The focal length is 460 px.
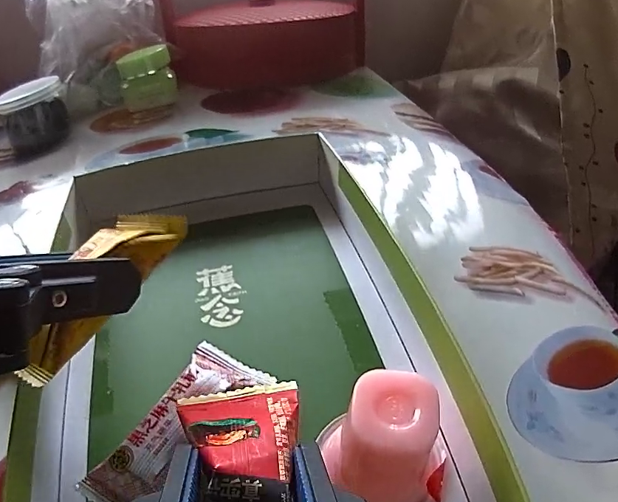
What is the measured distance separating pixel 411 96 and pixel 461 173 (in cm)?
42.8

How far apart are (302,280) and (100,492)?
13.0 cm

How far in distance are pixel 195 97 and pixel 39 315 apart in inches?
15.22

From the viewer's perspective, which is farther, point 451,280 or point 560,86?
point 560,86

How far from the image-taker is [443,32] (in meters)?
0.69

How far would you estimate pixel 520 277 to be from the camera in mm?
216

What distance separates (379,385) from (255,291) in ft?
0.33

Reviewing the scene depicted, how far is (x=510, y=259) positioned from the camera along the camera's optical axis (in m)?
0.23

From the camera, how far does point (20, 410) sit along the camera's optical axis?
0.401 feet

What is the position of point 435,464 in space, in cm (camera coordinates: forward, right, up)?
(12.3, 4.0, -6.2)

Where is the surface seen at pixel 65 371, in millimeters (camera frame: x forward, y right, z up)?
(171, -105, -50)

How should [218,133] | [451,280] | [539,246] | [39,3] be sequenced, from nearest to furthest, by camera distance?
[451,280] < [539,246] < [218,133] < [39,3]

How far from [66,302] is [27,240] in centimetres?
18.2

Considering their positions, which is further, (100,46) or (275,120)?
(100,46)

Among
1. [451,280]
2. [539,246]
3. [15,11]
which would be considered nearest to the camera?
[451,280]

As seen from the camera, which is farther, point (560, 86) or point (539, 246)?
point (560, 86)

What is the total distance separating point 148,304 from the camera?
202mm

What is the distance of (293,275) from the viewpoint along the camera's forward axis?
217 mm

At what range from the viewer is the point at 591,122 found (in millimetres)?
509

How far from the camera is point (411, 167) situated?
0.995 feet

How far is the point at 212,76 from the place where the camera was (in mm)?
455

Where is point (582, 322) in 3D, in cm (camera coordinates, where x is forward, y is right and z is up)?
(19.1, 13.5, -2.8)

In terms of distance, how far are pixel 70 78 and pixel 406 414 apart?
47.2cm
